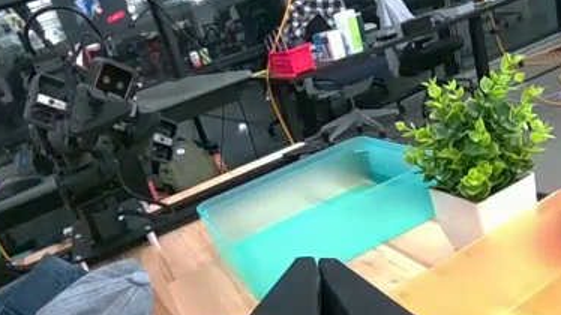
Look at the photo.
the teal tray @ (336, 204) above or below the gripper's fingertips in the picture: above
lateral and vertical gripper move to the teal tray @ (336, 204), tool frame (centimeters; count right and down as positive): (+4.8, +13.1)
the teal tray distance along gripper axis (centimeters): 36.7
